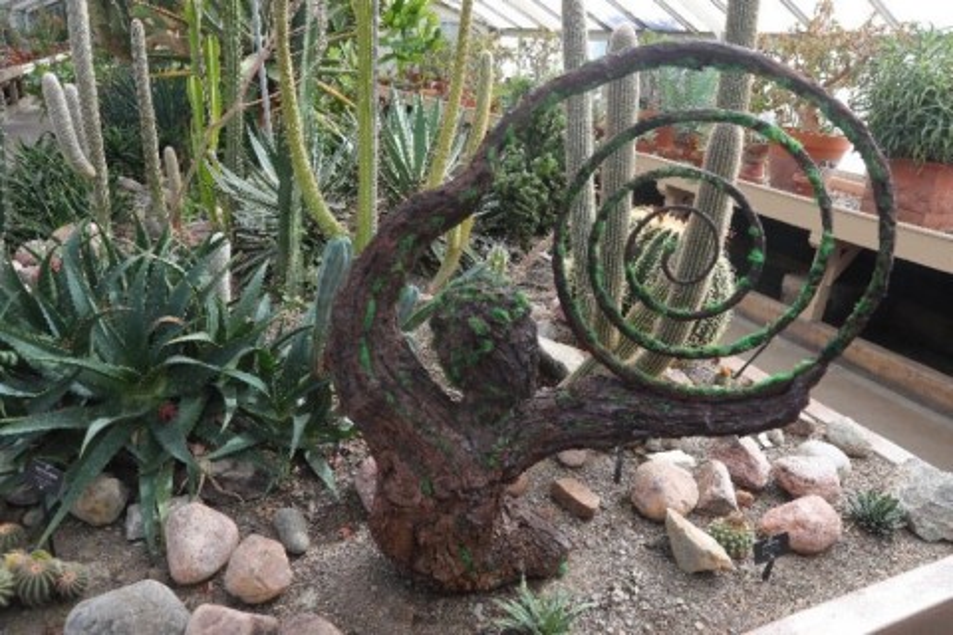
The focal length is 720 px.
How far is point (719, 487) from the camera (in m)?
1.913
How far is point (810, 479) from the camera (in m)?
2.035
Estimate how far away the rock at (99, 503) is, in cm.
170.0
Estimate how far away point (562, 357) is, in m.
2.507
